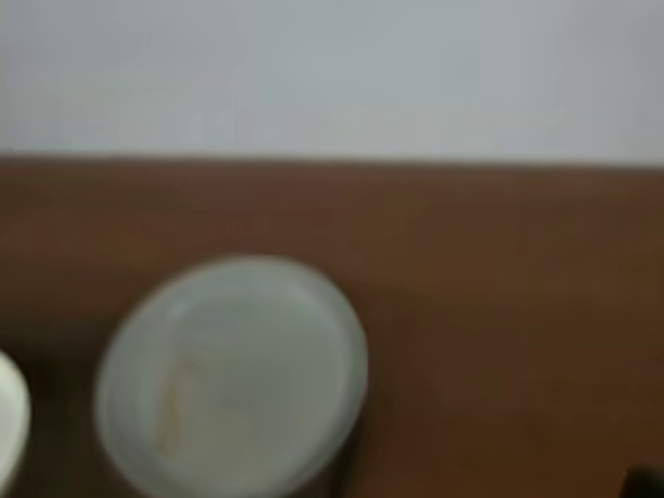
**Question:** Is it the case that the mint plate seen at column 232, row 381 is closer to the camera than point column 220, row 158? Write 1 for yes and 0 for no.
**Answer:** 1

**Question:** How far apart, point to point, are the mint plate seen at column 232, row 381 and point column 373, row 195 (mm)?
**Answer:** Close to 227 millimeters.

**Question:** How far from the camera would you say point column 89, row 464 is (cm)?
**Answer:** Estimated at 50.2 centimeters.

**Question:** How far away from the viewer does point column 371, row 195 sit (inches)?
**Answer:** It's roughly 26.5 inches from the lens.

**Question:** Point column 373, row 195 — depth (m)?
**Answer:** Looks like 0.674 meters.

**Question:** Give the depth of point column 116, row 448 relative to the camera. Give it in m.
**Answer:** Looks like 0.499 meters.

